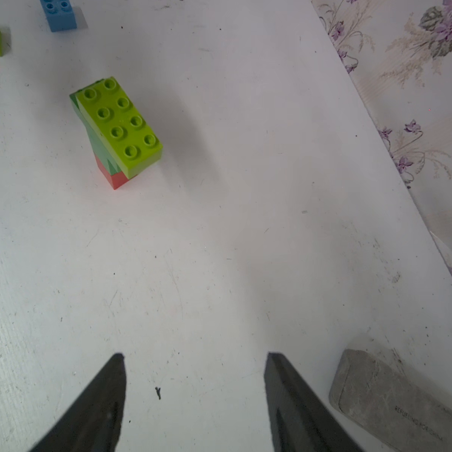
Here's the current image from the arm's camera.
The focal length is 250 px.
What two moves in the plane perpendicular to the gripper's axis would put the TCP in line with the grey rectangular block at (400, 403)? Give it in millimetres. Right: 227 mm and down: 202 mm
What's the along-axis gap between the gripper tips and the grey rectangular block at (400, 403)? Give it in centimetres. 10.7 cm
